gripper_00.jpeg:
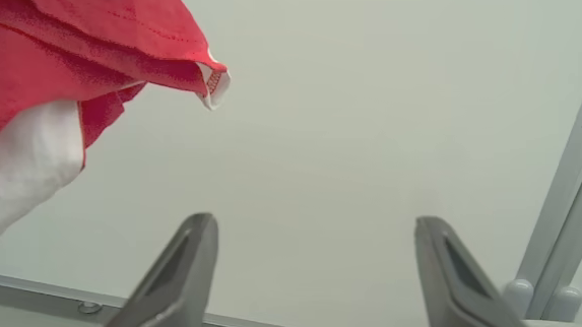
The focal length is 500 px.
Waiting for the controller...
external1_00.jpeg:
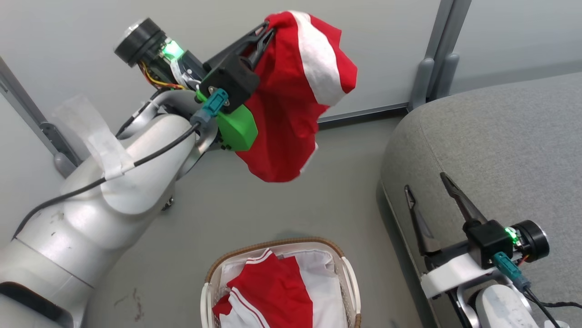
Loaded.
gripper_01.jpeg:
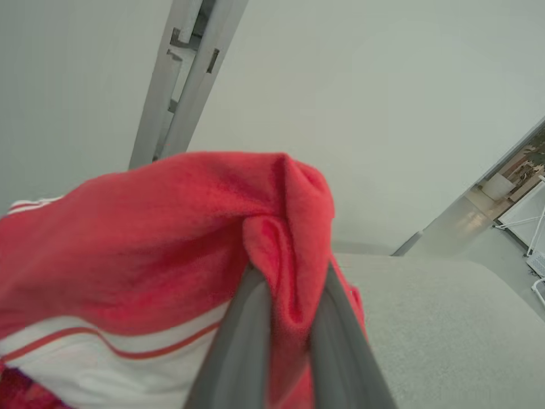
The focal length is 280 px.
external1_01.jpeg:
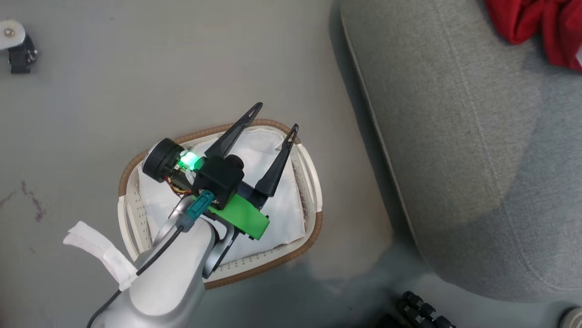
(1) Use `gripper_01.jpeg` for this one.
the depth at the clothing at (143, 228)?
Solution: Estimated at 8.8 centimetres.
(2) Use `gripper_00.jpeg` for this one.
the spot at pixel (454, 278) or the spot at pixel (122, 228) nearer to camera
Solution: That would be the spot at pixel (454, 278).
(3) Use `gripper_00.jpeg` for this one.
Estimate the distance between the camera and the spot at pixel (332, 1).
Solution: It's 59.4 centimetres away.
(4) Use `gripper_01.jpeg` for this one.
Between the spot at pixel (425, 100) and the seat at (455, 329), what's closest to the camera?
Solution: The nearer one is the seat at (455, 329).
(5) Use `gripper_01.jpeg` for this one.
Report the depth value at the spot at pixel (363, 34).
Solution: Roughly 44.4 centimetres from the viewpoint.
